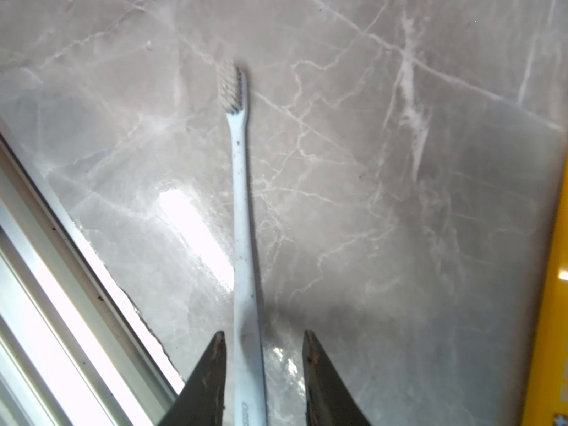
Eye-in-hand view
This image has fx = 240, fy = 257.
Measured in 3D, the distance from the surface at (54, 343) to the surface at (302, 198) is 0.154 metres.
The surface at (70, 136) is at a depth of 0.115 metres.
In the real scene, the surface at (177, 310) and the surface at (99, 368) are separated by 0.056 metres, point to point.
